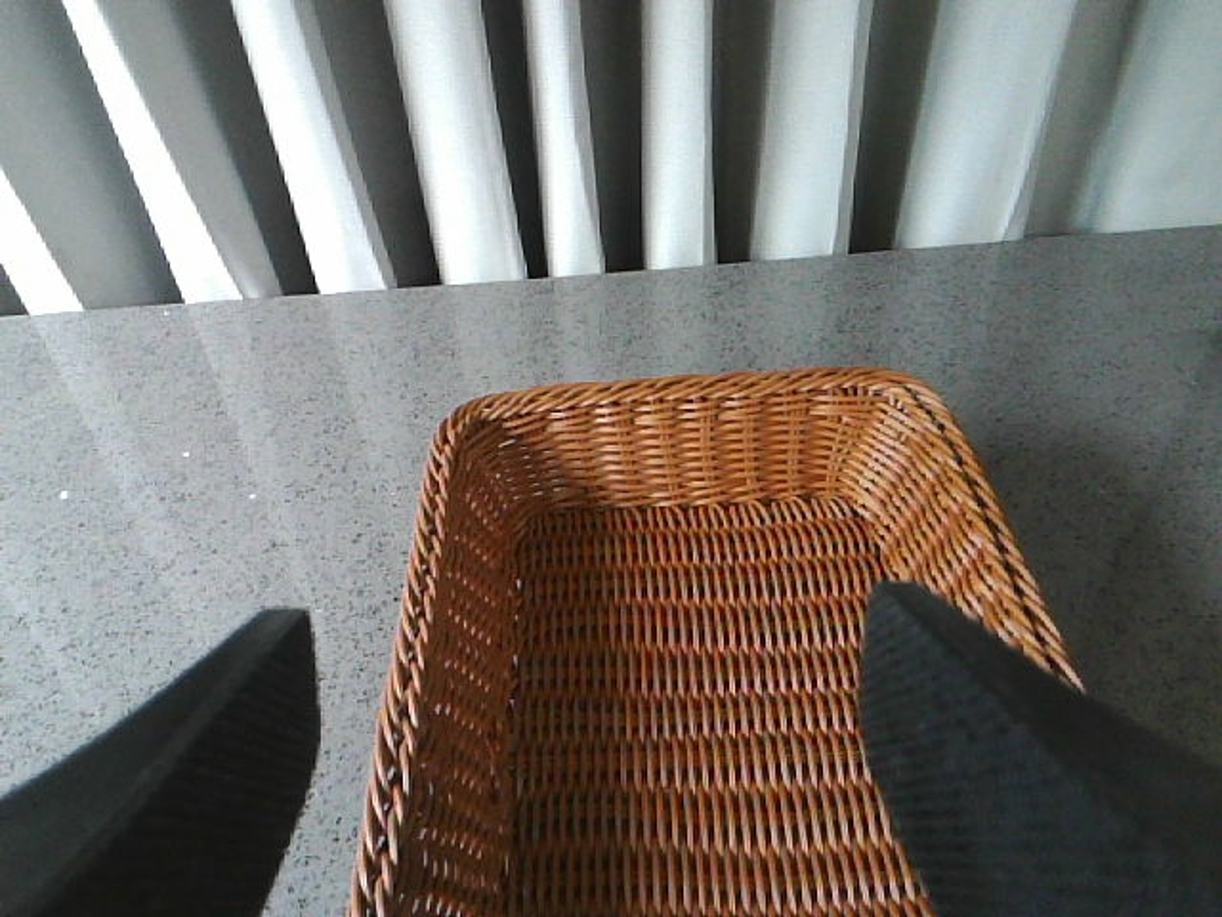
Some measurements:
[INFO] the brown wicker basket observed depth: 405mm
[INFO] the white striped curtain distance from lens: 589mm
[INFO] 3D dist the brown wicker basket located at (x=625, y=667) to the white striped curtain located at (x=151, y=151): 441mm
